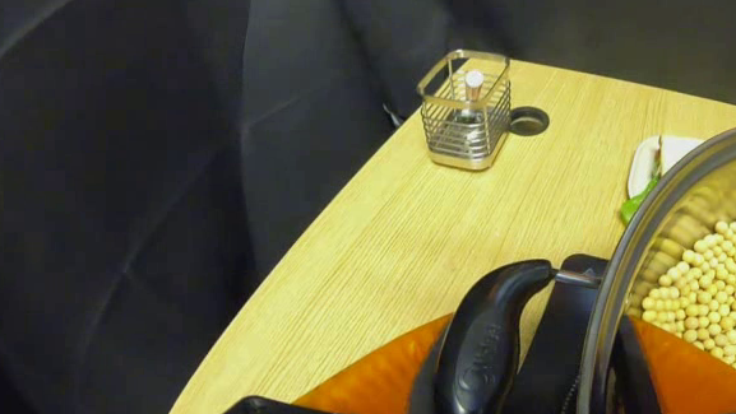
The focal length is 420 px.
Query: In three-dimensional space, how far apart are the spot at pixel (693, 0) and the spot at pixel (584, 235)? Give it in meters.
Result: 0.379 meters.
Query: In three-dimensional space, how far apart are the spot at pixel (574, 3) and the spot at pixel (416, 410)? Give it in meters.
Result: 0.595 meters.
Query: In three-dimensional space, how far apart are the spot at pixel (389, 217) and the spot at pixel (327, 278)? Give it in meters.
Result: 0.092 meters.
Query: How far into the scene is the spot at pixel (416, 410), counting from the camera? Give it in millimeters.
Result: 90 millimeters.
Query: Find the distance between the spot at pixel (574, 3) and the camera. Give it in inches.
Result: 17.7 inches.
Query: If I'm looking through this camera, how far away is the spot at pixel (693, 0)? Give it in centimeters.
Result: 31.3 centimeters.
